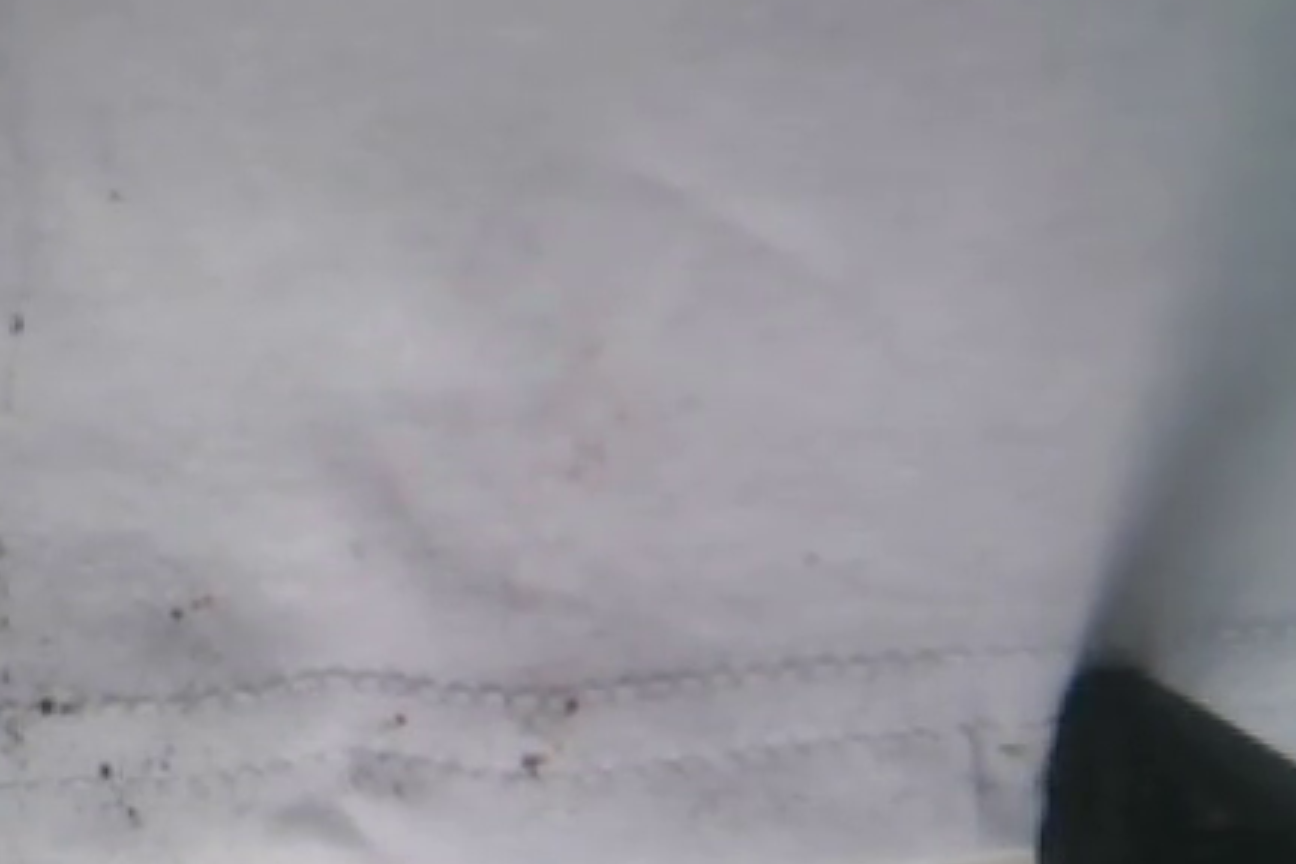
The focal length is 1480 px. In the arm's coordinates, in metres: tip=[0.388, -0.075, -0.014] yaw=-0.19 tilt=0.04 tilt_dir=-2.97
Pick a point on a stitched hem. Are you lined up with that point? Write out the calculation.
Stitched hem: at (466, 751)
Going straight down, the gripper lands at: (479, 760)
Offset right in the picture: about 0.000 m
Offset up in the picture: about 0.001 m
Picture right, in the arm's axes = (cos(yaw), sin(yaw)) = (cos(-0.19), sin(-0.19)) = (0.982, -0.189)
Picture up, in the arm's axes = (-sin(yaw), cos(yaw)) = (0.189, 0.982)
Move = offset right * picture right + offset up * picture up = 0.000 * (0.982, -0.189) + 0.001 * (0.189, 0.982) = (0.000, 0.001) m
Goal = tip + move = (0.388, -0.075) + (0.000, 0.001) = (0.388, -0.074) m
Length of the move = sqrt(0.000^2 + 0.001^2) = 0.001 m
Lined up (within 0.02 m)? 0.001 < 0.02, so yes
